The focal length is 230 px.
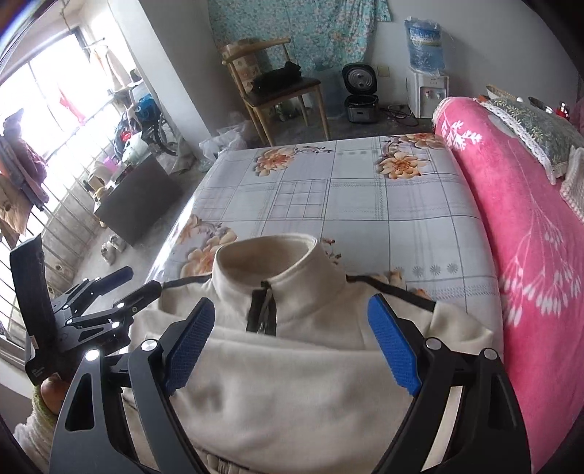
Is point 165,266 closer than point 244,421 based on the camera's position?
No

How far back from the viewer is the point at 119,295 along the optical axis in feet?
3.700

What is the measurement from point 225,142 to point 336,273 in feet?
4.746

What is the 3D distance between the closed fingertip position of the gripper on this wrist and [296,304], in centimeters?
12.9

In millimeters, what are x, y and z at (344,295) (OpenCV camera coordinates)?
(61, 60, 241)

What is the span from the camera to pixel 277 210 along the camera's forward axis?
39.6cm

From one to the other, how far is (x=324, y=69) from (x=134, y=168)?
5.006ft

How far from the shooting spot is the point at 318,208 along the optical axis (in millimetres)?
372

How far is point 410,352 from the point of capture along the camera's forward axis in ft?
0.219

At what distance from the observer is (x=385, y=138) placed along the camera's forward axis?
0.432 meters

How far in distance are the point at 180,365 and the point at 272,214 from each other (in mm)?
337

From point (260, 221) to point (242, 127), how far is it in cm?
136.0

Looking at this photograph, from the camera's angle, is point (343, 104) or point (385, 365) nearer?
point (385, 365)

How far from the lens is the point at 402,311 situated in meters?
0.220

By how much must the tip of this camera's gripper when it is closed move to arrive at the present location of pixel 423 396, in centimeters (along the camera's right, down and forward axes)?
(3.9, 0.9, -8.3)

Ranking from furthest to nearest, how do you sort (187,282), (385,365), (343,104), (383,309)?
(343,104) → (187,282) → (385,365) → (383,309)

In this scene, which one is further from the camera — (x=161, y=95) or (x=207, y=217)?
(x=161, y=95)

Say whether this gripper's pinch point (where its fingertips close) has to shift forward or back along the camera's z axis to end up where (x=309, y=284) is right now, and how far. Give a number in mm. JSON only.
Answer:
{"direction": "forward", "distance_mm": 109}

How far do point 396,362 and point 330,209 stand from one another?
307mm

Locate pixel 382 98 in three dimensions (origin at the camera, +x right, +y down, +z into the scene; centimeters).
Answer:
(74.1, -114.6, 141.4)

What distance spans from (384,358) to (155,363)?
0.209 meters

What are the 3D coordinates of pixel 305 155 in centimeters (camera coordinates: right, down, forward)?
(3.6, -19.6, 47.9)

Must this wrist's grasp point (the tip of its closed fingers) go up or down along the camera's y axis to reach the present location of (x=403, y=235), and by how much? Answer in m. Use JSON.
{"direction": "up", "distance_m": 0.046}

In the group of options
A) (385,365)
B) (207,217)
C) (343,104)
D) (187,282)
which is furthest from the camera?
(343,104)

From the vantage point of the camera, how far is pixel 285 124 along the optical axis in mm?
1660

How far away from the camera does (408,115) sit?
135.2cm

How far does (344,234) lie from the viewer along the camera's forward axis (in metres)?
0.325
